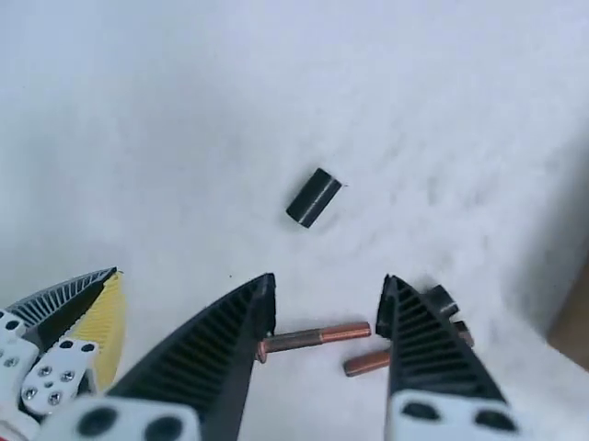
Which one's further back, the loose sleeve near (313, 197) or the point at (462, 370)? -> I think the loose sleeve near (313, 197).
What's the z-distance of the point at (12, 70) from the camera (centimetres)? -> Approximately 30.1 cm.
Relative to the camera, is the point at (525, 283) farther off than the point at (39, 231)? Answer yes or no. -> no
I'd like the distance from the camera to the point at (302, 216). Report lengths in centimetres. -> Depth: 24.6 cm.
How far is the loose sleeve near (313, 197) from the point at (68, 91) (centimetres)? -> Somewhere around 19.3 cm.
I'd like the distance from the camera to the point at (393, 90). Report lengths in centimetres. -> About 25.2 cm from the camera.
Let me check the distance from the point at (525, 283) to the point at (12, 70). Report lengths in centimetres. -> They're about 37.3 cm apart.
From this vantage point, how far off is the point at (68, 91) (centimetres)? -> Close to 29.2 cm.
